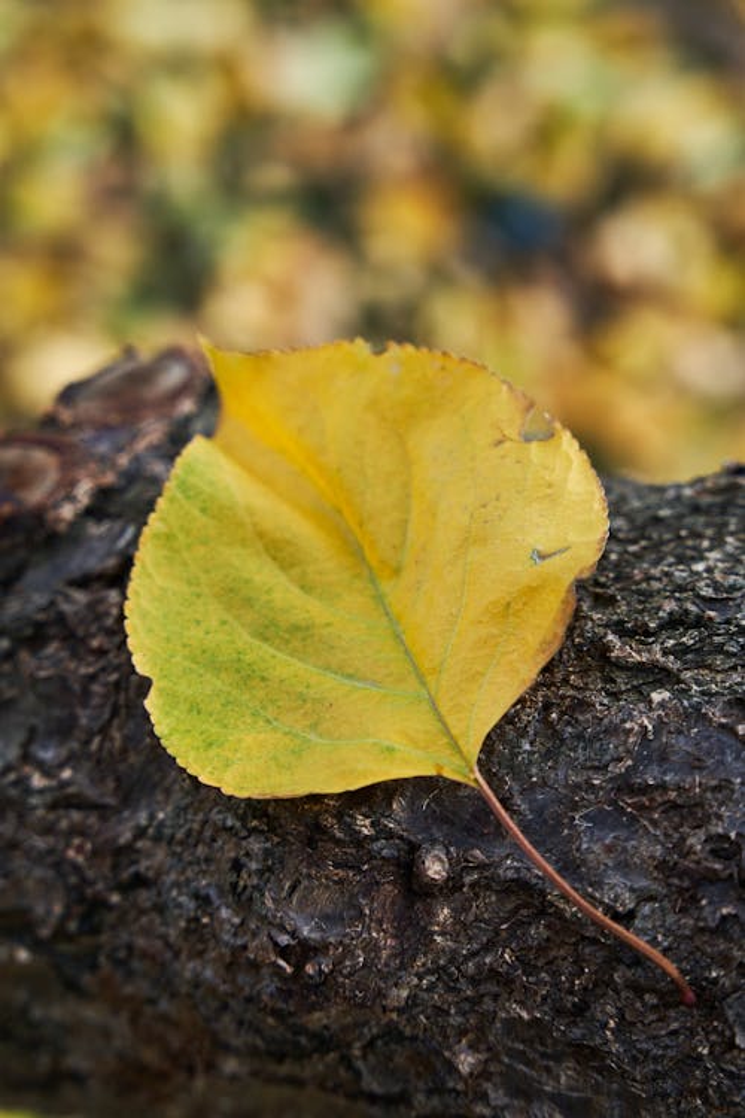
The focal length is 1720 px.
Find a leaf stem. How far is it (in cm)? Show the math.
Position in the image: (578, 899)
Endpoints: (474, 774), (695, 1003)
Span in the image = √((695 - 474)² + (1003 - 774)²) = 318 px
Real span ≈ 3.8 cm
Distance = focal length · real span / span in the image = 1720 · 3.8 / 318 = 20.6 cm
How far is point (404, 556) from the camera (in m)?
0.23
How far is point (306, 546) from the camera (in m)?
0.23
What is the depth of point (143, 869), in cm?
24.3
